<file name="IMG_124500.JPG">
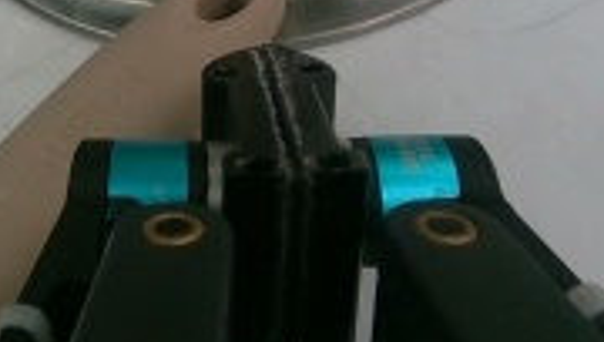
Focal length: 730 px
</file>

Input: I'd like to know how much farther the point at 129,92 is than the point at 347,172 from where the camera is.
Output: The depth of the point at 129,92 exceeds that of the point at 347,172 by 2.6 centimeters.
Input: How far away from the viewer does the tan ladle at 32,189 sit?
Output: From the lens, the tan ladle at 32,189 is about 9.3 centimeters away.
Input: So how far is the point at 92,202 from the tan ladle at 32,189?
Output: Straight-line distance, the point at 92,202 to the tan ladle at 32,189: 2.6 centimeters.
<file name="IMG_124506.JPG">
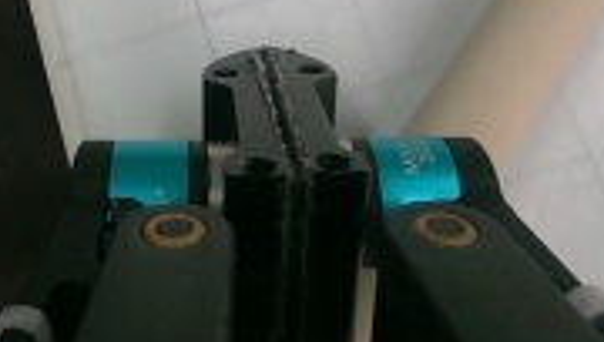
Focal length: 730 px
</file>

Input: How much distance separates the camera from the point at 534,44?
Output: The camera is separated from the point at 534,44 by 10.1 centimeters.
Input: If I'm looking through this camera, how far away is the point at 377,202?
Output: Relative to the camera, the point at 377,202 sits at a depth of 7.8 centimeters.
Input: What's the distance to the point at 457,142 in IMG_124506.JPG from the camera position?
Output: In camera coordinates, the point at 457,142 in IMG_124506.JPG has a depth of 8.1 centimeters.
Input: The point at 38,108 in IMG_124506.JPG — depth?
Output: Measured from the camera, the point at 38,108 in IMG_124506.JPG is 16.4 centimeters away.
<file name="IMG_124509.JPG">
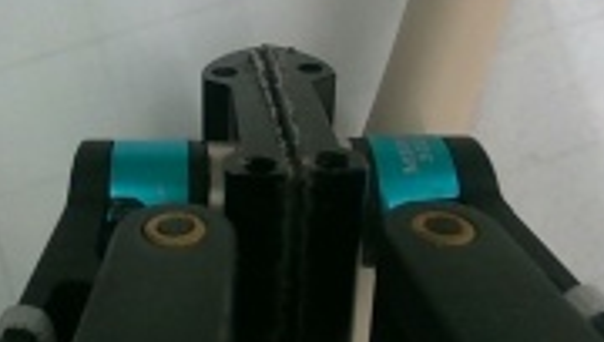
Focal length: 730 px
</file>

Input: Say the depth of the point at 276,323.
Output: The camera sees the point at 276,323 at a depth of 7.9 centimeters.
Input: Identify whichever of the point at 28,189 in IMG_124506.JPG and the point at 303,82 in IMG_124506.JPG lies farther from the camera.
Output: Measured from the camera, the farther of the point at 28,189 in IMG_124506.JPG and the point at 303,82 in IMG_124506.JPG is the point at 28,189 in IMG_124506.JPG.
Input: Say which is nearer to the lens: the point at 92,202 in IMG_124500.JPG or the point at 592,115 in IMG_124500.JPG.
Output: Between the point at 592,115 in IMG_124500.JPG and the point at 92,202 in IMG_124500.JPG, the nearer to the camera turns out to be the point at 92,202 in IMG_124500.JPG.
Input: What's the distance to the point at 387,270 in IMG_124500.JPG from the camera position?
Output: From the look of it, the point at 387,270 in IMG_124500.JPG is 6.8 centimeters from the camera.
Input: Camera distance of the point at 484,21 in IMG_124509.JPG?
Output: The point at 484,21 in IMG_124509.JPG appears at a camera distance of 9.9 centimeters.
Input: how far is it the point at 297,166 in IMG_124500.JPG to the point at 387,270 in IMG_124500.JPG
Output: In the real scene, the point at 297,166 in IMG_124500.JPG and the point at 387,270 in IMG_124500.JPG are separated by 1.3 centimeters, point to point.
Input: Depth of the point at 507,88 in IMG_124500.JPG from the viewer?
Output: Relative to the camera, the point at 507,88 in IMG_124500.JPG sits at a depth of 12.9 centimeters.
